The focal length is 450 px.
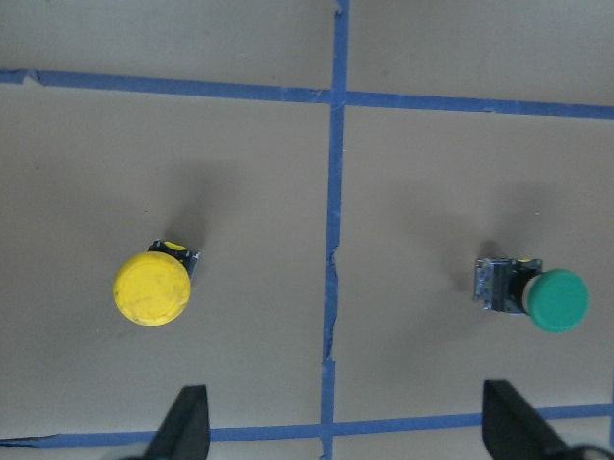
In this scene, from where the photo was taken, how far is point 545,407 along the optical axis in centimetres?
35.0

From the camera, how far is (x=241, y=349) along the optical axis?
1.040 feet

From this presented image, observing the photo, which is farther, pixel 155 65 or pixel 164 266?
pixel 155 65

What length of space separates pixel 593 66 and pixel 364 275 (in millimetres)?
236

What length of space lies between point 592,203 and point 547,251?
5.2 cm

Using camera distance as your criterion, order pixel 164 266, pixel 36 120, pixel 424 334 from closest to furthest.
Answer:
pixel 164 266, pixel 36 120, pixel 424 334

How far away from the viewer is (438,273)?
1.087 feet

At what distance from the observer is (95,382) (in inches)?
12.06

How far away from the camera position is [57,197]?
0.973ft

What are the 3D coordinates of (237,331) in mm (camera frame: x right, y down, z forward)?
(-49, 71, 316)

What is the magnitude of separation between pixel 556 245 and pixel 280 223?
0.212 m

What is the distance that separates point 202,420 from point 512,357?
281 millimetres

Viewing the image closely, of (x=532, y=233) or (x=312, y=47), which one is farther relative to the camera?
(x=532, y=233)

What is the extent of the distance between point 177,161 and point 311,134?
9.3 cm

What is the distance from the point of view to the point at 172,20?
29.9 centimetres

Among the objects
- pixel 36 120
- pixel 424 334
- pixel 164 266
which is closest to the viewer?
pixel 164 266

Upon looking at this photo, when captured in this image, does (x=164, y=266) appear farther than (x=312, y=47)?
No

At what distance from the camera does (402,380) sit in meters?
0.333

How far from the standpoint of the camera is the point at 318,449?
0.328 m

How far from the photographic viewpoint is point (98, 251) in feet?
0.989

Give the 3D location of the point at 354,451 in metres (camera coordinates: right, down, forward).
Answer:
(0.035, 0.163, 0.331)

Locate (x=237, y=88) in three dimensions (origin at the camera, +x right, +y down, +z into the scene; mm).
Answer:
(-47, -97, 307)

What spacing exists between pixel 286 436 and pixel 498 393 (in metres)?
0.226
